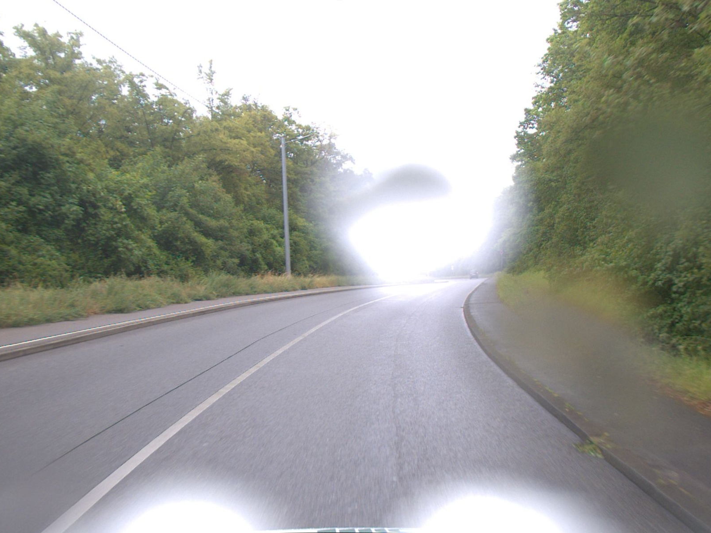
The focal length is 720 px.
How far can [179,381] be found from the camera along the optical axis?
9.27m

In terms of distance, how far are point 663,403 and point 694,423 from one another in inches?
32.6

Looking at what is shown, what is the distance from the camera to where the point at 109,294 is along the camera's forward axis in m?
21.1

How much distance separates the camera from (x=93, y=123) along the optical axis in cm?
4570

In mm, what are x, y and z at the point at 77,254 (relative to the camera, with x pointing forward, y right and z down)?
(25801, -10092, -402)

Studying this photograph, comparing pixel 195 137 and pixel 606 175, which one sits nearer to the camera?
pixel 606 175

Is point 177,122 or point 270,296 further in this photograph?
point 177,122

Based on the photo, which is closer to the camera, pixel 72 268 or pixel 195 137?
pixel 72 268

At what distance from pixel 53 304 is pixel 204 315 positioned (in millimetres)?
4071

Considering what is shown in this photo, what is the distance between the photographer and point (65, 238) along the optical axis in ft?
81.4

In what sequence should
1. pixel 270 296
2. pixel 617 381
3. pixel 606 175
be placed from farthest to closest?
1. pixel 270 296
2. pixel 606 175
3. pixel 617 381

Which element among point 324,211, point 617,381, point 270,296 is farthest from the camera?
point 324,211

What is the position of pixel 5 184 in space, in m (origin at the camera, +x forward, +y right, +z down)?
(22.26, -10.99, -2.46)

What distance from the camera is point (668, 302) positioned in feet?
40.0

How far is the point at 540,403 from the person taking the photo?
8093 millimetres

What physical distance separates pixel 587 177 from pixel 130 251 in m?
17.2

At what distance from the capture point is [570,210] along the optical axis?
28757mm

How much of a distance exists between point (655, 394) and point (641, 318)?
548 cm

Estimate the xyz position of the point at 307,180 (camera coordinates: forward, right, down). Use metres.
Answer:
(78.49, -5.25, -8.95)

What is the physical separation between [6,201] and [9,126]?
11.7ft

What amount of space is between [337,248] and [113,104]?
27234 mm

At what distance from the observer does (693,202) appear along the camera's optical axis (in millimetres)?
10326

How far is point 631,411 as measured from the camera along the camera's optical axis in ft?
23.3
